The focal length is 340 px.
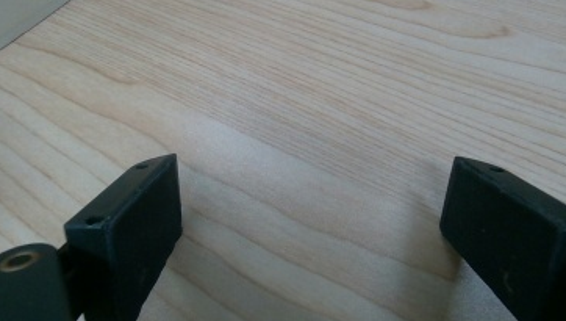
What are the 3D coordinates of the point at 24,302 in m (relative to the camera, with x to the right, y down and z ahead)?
(-0.036, 0.020, 0.047)

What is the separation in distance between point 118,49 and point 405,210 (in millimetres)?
124

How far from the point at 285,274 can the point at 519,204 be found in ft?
0.19

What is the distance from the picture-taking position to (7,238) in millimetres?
99

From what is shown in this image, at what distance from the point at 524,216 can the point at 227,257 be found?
0.07 meters

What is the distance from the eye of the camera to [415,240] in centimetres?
9.9

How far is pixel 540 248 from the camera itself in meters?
0.06

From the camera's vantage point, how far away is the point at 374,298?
9.2 cm

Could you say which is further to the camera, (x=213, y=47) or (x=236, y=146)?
(x=213, y=47)

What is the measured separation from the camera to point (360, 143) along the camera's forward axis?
115mm

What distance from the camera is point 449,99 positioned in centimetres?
12.3

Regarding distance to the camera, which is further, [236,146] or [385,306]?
[236,146]

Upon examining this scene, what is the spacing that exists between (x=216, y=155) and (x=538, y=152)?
0.350 ft

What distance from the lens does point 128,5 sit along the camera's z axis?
14.8cm

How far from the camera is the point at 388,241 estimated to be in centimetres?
9.9

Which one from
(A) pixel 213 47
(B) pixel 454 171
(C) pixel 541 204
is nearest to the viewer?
(C) pixel 541 204

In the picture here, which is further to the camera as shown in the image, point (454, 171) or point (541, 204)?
point (454, 171)

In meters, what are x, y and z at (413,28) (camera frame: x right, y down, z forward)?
(0.054, -0.054, 0.141)

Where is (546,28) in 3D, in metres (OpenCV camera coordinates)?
(0.108, -0.054, 0.141)

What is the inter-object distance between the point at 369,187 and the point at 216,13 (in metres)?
0.10

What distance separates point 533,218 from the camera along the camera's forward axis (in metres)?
0.06

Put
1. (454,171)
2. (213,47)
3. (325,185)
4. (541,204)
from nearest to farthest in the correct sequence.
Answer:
(541,204) → (454,171) → (325,185) → (213,47)
